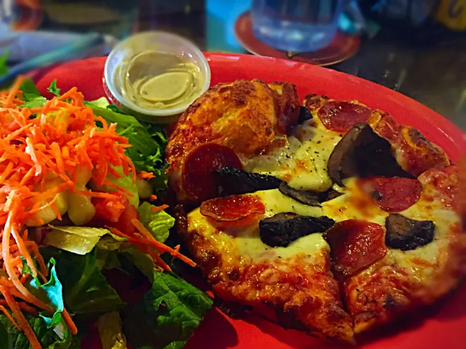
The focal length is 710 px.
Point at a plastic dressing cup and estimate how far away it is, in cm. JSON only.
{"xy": [155, 76], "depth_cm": 47.0}
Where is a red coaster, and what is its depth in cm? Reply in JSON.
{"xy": [312, 58], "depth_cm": 52.9}
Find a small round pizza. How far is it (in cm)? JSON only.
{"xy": [314, 208], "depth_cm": 39.7}
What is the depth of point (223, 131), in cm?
41.6
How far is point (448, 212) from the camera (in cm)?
38.1
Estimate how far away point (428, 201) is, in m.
0.390
